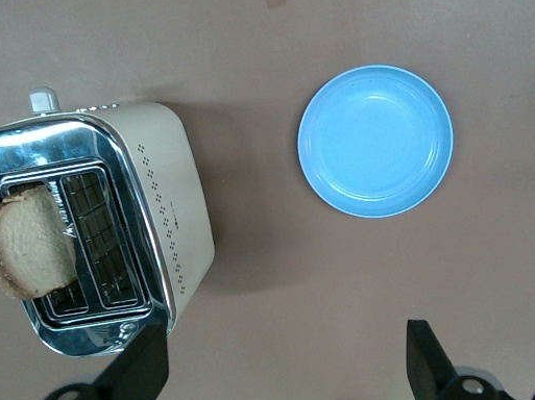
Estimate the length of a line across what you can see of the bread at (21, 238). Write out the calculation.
Actual span ≈ 9.5 cm
Edges: (6, 199), (44, 294)
Span in the image = √((44 − 6)² + (294 − 199)²) = 102 px
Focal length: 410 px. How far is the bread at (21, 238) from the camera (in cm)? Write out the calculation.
Distance = focal length × actual span / span in the image = 410 × 9.5 / 102 = 38.2 cm
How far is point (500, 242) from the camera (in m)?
0.58
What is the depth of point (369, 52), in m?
0.52
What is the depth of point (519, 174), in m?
0.55
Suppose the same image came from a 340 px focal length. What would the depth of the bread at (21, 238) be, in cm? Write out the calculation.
Distance = focal length × actual span / span in the image = 340 × 9.5 / 102 = 31.7 cm
